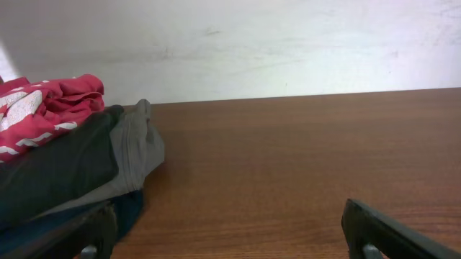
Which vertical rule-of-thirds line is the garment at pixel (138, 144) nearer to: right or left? left
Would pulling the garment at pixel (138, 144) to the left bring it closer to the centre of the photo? no
